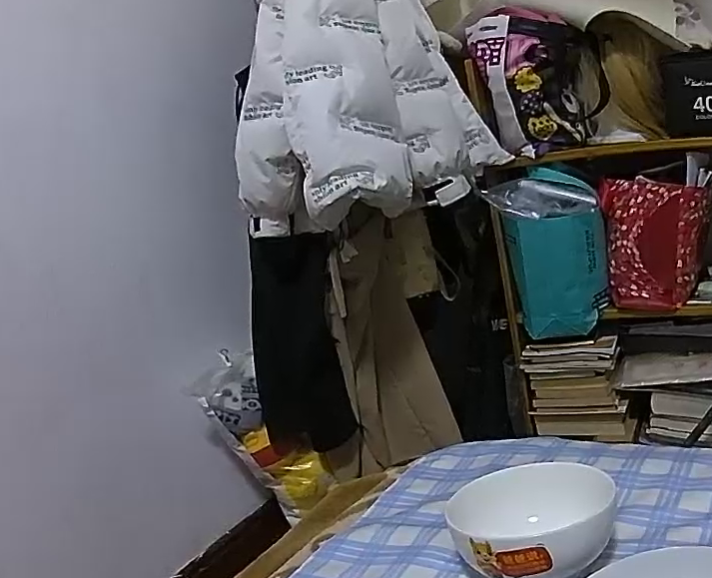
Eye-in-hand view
From the camera, how far is the spot at column 20, row 328?
Approximately 1.034m.

Is the spot at column 178, row 498 nearer to the point the photo was taken from than the spot at column 315, row 101? (yes/no)
no

How far off is the spot at column 327, row 105 from whoever took this picture?
It's roughly 0.933m from the lens.

Please tell me the depth of the spot at column 247, row 427 as seen from the camera.
About 1.246m from the camera.

So which is further, the spot at column 693, row 13 or the spot at column 579, row 484?
The spot at column 693, row 13 is further.

